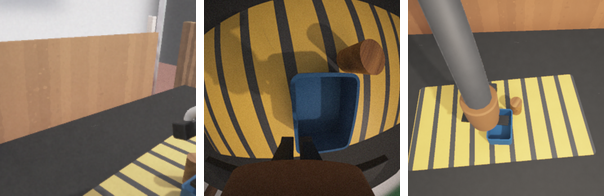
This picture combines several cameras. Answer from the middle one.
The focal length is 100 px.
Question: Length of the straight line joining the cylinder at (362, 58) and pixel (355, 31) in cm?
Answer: Approximately 8.1 centimeters.

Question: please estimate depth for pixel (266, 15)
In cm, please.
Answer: Approximately 9.7 centimeters.

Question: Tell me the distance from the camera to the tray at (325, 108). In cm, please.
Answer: Approximately 13.3 centimeters.

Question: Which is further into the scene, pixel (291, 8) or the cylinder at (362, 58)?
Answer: Pixel (291, 8).

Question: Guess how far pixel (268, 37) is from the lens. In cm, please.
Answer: Approximately 10.7 centimeters.

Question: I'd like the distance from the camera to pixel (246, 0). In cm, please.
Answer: Approximately 8.4 centimeters.

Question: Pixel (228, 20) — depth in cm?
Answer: Approximately 9.1 centimeters.

